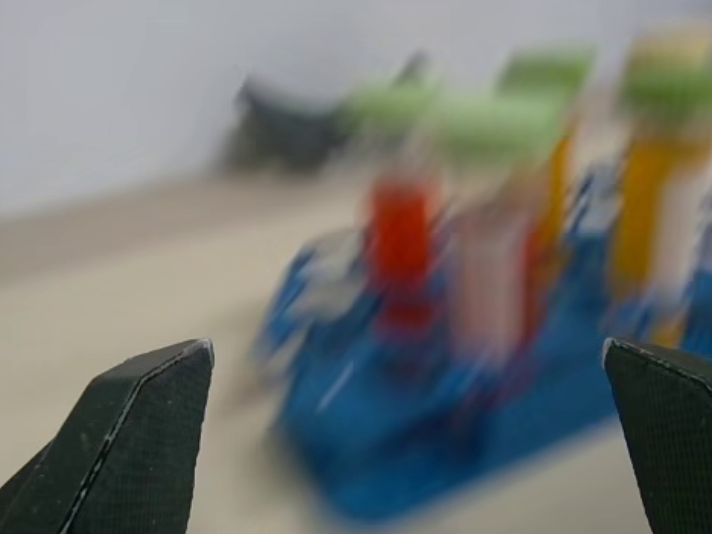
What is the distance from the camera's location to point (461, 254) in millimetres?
184

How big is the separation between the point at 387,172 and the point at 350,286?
1.89 inches

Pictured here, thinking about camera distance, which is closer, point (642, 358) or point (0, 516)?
point (0, 516)

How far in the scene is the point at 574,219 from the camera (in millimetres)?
274

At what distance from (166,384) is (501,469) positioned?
14.9 cm

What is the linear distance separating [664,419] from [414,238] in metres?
0.16

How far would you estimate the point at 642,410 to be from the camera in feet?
0.29

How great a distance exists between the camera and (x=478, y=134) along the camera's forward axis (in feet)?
0.55

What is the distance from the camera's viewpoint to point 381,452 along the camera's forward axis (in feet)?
0.61

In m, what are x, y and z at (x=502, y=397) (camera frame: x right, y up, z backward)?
(0.047, -0.042, -0.191)

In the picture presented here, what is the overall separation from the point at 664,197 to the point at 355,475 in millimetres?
137

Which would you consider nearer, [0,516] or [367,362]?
[0,516]

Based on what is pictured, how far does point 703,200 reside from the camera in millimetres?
200

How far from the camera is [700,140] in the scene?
193 mm

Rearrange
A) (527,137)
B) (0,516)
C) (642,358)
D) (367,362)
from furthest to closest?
(367,362), (527,137), (642,358), (0,516)

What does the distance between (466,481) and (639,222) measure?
106mm

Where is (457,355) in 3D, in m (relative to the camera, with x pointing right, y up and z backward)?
(0.032, -0.028, -0.192)

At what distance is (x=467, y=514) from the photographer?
0.18 meters

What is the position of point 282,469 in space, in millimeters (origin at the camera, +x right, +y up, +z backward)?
(-26, -72, -210)

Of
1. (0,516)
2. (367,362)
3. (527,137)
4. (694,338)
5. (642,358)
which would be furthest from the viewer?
(694,338)

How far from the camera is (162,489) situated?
0.249 feet

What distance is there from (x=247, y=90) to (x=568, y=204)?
1.328 ft

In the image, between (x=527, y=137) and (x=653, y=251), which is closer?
(x=527, y=137)
